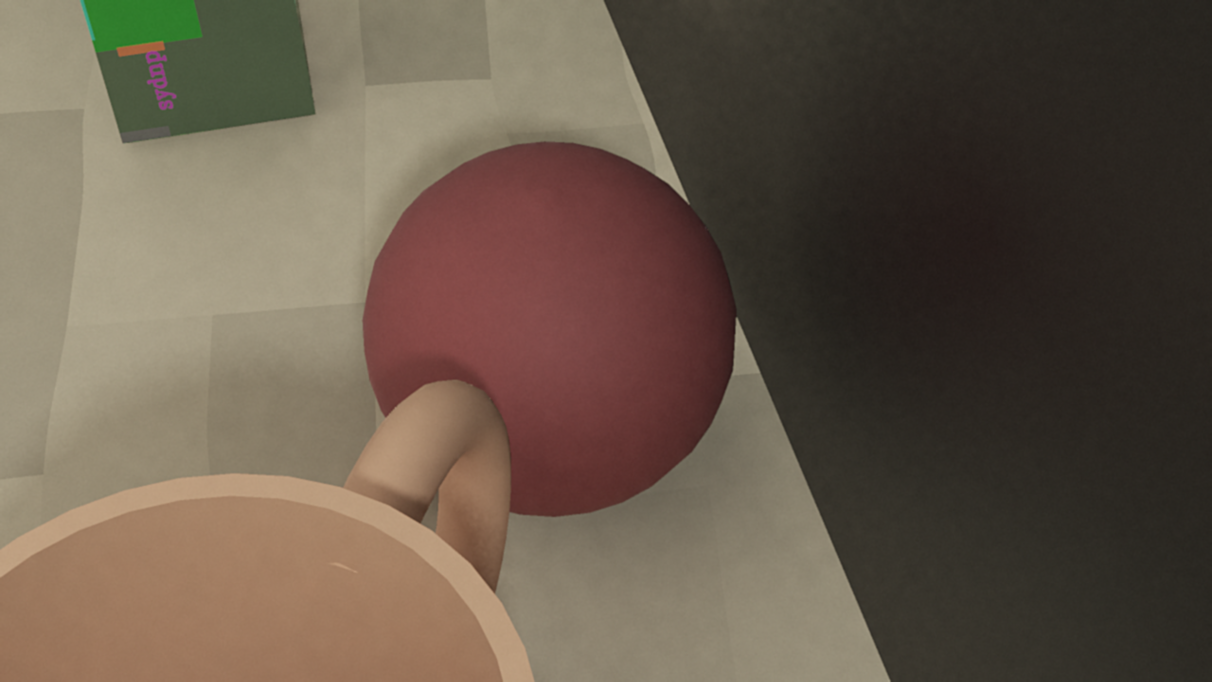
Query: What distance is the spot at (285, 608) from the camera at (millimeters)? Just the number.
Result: 212
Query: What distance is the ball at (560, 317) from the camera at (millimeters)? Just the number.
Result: 247
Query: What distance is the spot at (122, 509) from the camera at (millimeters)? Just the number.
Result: 194
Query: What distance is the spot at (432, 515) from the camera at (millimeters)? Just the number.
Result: 288
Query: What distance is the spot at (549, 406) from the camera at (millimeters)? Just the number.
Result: 249
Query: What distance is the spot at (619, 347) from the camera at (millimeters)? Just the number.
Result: 249
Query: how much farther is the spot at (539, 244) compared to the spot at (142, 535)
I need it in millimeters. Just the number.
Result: 51
